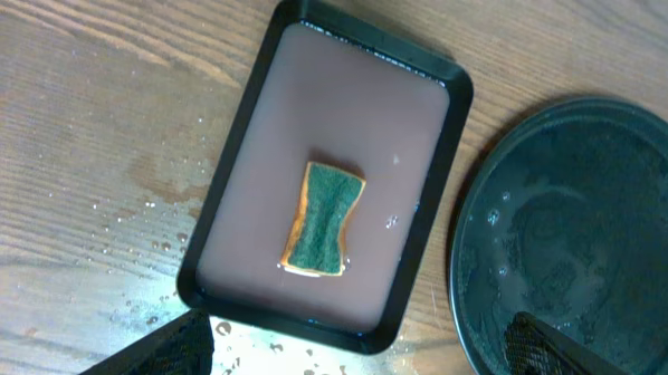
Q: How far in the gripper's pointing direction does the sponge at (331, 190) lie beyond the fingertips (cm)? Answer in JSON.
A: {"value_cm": 21.9}
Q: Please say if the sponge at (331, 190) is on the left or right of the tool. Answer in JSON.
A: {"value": "left"}
